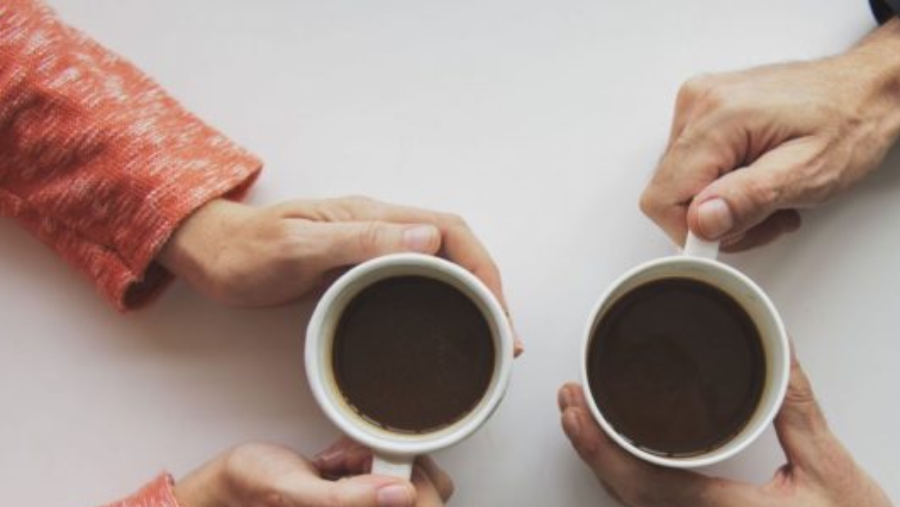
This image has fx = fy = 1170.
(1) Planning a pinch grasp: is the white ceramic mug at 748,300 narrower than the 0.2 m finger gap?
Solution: Yep.
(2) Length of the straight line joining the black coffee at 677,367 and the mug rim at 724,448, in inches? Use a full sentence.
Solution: distance from the black coffee at 677,367 to the mug rim at 724,448 is roughly 2 in
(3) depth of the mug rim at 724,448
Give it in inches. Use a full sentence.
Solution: The camera is separated from the mug rim at 724,448 by 18 in.
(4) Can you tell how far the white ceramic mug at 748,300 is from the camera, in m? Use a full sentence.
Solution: The white ceramic mug at 748,300 has a depth from the camera of 0.47 m.
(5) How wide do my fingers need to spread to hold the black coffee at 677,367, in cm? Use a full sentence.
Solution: The breadth of the black coffee at 677,367 is about 8 cm.
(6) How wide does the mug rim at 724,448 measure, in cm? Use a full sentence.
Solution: The true width of the mug rim at 724,448 is 8 cm.
